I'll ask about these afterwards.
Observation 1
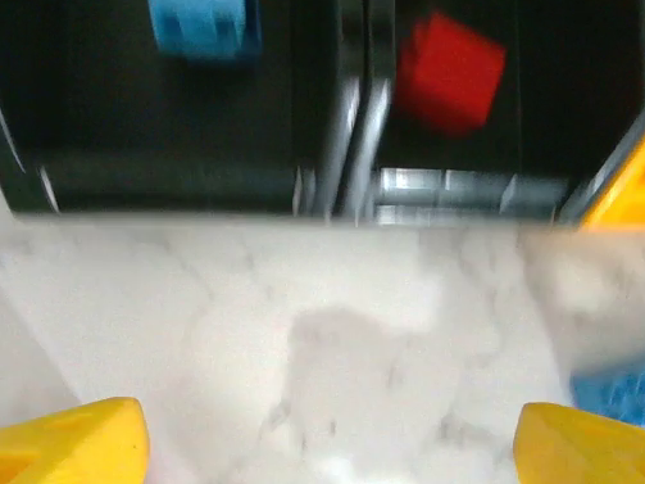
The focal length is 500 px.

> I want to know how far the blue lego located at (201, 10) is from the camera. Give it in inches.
The depth is 6.9 inches.
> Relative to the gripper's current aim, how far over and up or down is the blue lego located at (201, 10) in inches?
1.9 inches to the left and 2.6 inches up, then it's aligned.
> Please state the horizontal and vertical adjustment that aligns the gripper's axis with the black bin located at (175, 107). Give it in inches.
Shift it 2.8 inches to the left and 1.0 inches up.
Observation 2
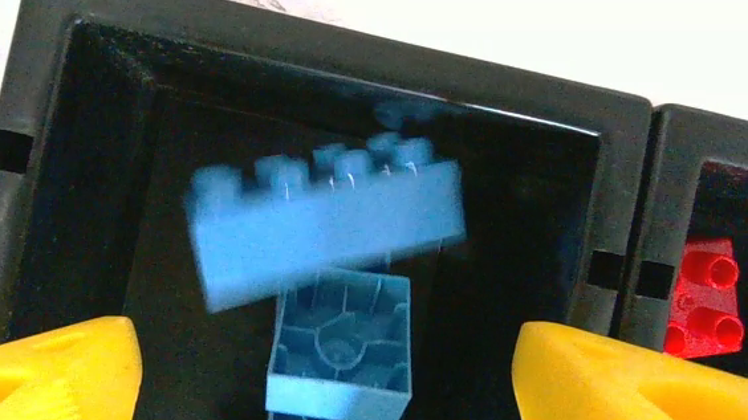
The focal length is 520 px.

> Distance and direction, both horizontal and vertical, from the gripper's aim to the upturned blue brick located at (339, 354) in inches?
I'd say 0.1 inches to the right and 1.4 inches down.
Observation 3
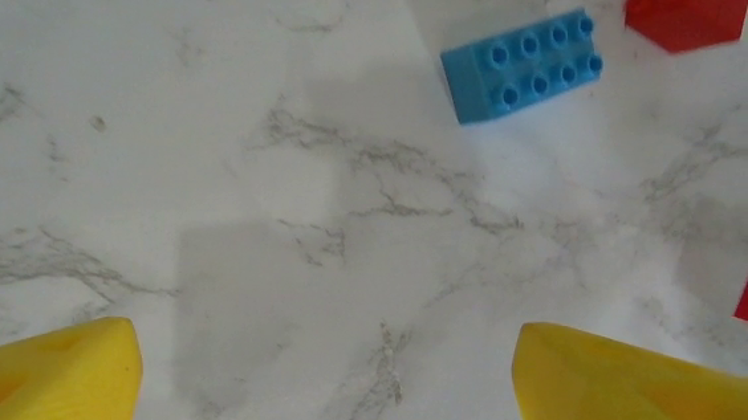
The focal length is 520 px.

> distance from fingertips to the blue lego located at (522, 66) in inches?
Looks like 6.1 inches.
